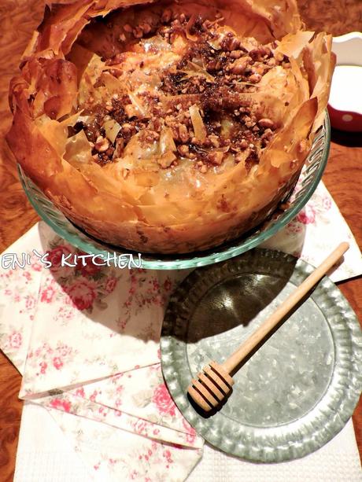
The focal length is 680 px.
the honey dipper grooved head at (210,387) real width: 0.025 metres
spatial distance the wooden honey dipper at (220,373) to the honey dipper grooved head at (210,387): 0.012 metres
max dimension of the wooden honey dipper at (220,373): 0.157 metres
